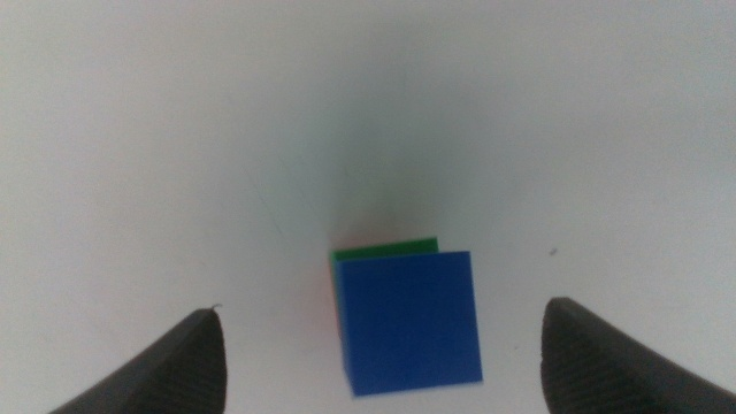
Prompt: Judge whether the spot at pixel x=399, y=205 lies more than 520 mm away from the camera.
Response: No.

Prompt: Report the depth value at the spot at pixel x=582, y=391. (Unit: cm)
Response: 10.0 cm.

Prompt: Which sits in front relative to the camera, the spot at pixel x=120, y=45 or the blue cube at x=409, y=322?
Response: The blue cube at x=409, y=322.

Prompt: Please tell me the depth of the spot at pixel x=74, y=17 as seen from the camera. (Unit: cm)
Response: 31.0 cm.

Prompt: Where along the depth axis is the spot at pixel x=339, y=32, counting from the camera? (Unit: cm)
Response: 32.8 cm.

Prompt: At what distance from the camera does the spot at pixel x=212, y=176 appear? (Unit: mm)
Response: 316 mm.

